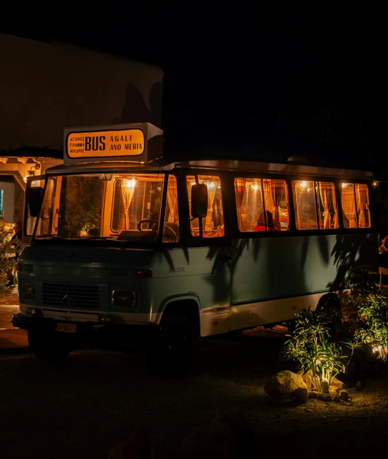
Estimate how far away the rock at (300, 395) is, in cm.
766.4
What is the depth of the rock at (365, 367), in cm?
891.4
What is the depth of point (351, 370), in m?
8.750
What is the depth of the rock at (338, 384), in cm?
804.7
